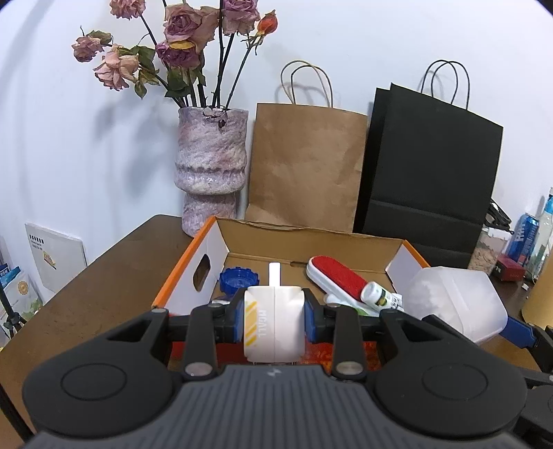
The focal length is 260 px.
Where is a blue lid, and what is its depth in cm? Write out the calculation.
Position in the image: (238, 278)
Edges: (219, 283), (258, 278)
Apparent size = √((258 - 219)² + (283 - 278)²) = 39 px
Actual size ≈ 5.3 cm
Distance from the camera = focal length × actual size / apparent size = 260 × 5.3 / 39 = 35.3 cm
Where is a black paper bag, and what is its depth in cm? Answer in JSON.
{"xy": [429, 173], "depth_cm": 37.1}
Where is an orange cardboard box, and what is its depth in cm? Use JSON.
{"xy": [180, 276], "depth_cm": 25.4}
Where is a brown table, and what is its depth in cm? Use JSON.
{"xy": [97, 294], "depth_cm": 28.6}
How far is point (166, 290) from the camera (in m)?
0.220
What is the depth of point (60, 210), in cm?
63.7
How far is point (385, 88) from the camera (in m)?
0.417
